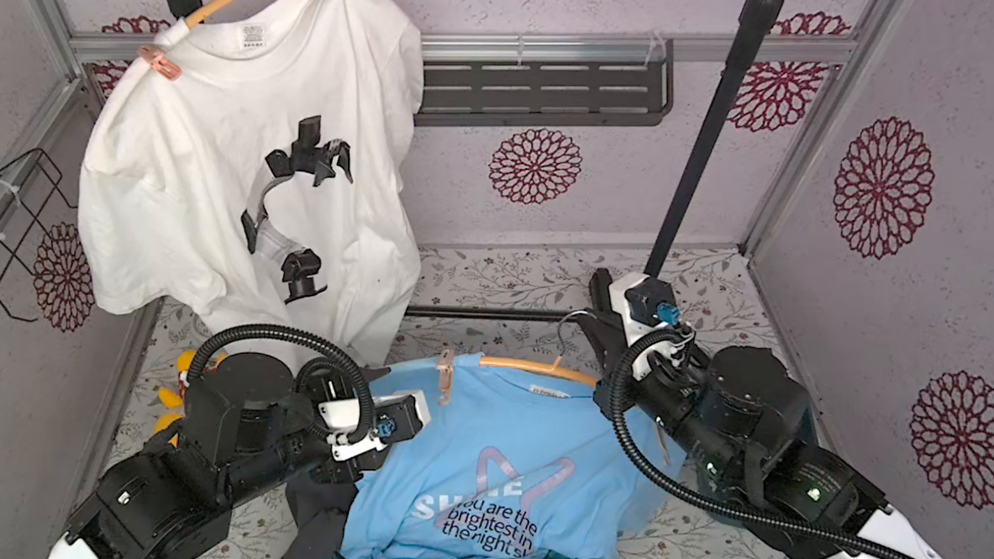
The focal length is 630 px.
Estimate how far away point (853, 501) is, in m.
0.471
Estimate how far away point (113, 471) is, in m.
0.444
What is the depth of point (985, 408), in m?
0.768
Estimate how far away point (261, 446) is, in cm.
46.6
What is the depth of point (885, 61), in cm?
93.0
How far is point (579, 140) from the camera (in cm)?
111.0
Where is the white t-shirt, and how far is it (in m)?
(171, 170), 0.656 m
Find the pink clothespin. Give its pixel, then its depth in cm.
(168, 67), 58.1 cm
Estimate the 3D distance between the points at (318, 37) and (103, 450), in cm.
71.4
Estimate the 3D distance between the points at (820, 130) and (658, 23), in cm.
35.1
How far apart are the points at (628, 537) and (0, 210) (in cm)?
93.0
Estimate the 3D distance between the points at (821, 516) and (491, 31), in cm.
77.3
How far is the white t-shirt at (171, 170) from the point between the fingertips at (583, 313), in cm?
45.6
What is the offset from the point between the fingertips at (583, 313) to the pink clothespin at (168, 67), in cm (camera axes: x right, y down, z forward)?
-40.3, -22.9, -7.0
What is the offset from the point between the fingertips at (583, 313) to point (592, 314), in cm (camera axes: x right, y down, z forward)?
0.4, 0.2, -2.0
